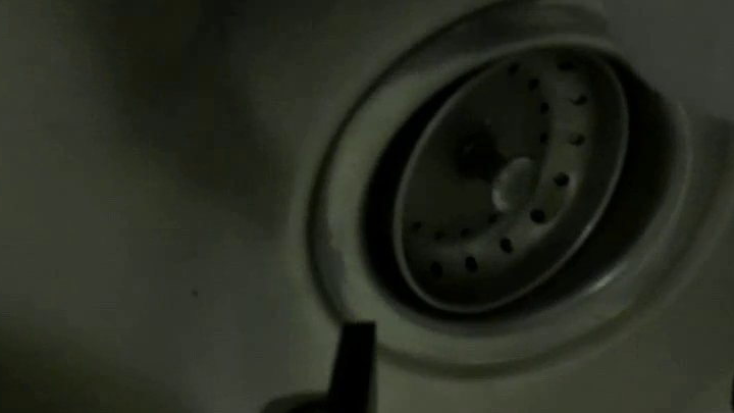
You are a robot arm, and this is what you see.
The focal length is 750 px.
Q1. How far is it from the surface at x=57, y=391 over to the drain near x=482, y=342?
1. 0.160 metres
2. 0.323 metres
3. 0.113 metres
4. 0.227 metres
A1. 3.

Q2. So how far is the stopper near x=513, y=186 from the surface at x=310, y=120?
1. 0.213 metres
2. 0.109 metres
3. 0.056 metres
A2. 3.

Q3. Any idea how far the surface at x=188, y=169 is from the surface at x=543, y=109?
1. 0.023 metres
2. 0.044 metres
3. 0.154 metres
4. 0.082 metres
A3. 4.

